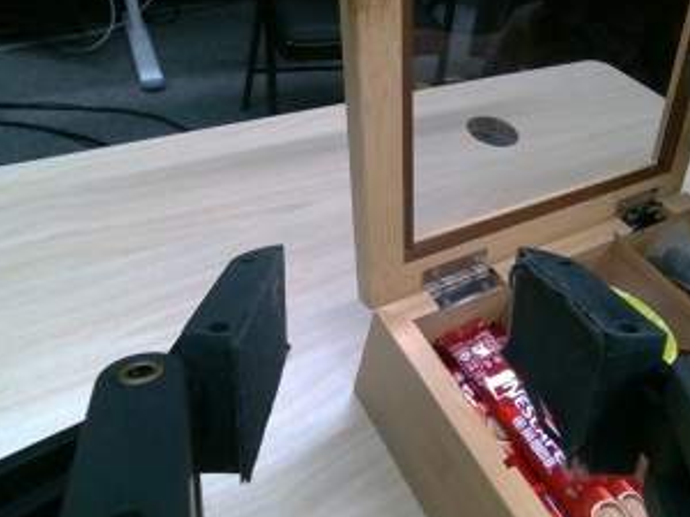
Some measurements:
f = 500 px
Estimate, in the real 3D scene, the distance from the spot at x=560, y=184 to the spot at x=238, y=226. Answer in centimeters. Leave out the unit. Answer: 20.5
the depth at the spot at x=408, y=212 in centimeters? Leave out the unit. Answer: 20.7
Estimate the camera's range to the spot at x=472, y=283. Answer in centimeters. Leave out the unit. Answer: 23.3
